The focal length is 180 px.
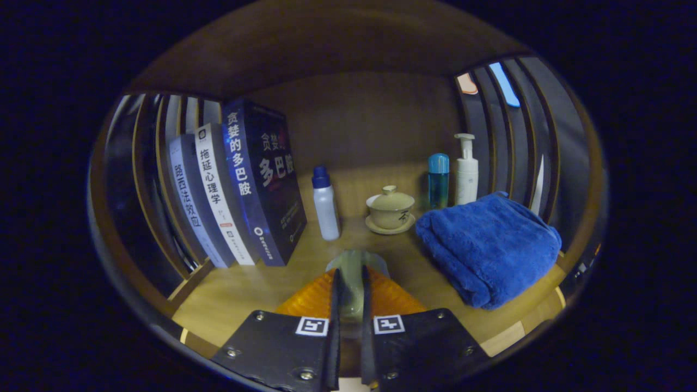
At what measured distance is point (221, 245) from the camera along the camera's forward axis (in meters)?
0.22

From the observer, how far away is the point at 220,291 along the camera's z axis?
0.537ft

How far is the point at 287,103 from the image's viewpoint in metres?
0.30

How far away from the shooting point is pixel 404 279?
0.18 meters

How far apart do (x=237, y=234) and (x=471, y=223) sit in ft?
1.00

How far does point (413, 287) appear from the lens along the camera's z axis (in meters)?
0.17

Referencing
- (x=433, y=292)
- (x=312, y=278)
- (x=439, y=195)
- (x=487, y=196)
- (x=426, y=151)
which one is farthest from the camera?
(x=426, y=151)

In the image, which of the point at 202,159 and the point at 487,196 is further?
the point at 487,196

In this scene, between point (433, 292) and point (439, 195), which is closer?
point (433, 292)

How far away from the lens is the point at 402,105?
0.31 meters

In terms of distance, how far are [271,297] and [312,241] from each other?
0.453 feet

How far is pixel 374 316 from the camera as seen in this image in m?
0.07

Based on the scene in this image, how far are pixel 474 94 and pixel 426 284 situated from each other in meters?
0.45

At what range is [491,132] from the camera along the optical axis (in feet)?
0.77

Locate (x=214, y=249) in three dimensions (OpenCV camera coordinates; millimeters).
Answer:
(-208, 80, 203)

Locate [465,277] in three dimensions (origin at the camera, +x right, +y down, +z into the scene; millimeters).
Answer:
(112, 84, 135)

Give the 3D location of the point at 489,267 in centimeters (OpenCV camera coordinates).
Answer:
(12.2, 6.5, 11.3)

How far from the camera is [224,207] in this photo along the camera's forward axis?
196 millimetres

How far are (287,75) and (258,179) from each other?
0.29 m

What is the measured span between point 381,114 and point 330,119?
4.12 inches

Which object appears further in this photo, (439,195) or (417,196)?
(417,196)

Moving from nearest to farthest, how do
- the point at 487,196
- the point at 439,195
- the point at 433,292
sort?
the point at 433,292 → the point at 487,196 → the point at 439,195

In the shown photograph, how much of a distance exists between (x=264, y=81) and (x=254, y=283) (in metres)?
0.44
